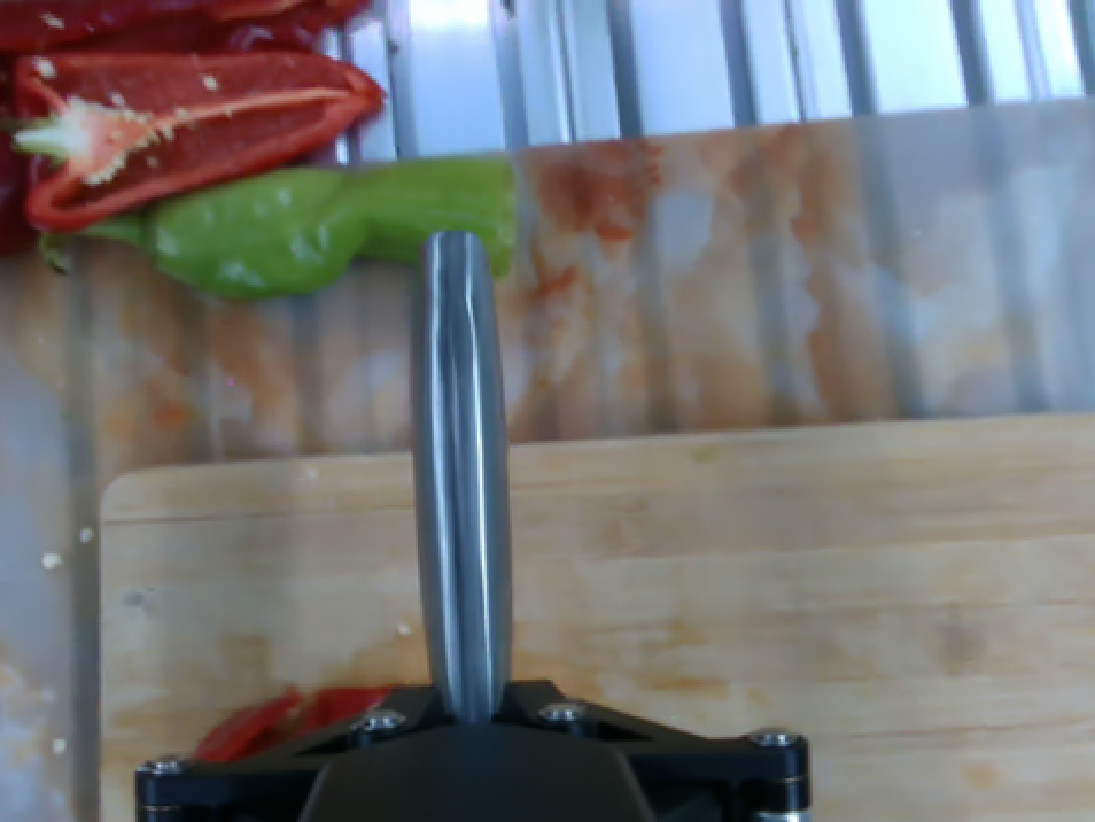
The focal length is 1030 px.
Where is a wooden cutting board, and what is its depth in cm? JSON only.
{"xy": [882, 586], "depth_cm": 32.4}
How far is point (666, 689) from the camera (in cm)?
32.4
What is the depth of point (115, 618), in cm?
33.7
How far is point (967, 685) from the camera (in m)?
0.319
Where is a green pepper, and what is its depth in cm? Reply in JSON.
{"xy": [260, 237], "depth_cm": 34.1}
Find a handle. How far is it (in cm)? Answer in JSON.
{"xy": [460, 451], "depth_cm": 16.1}
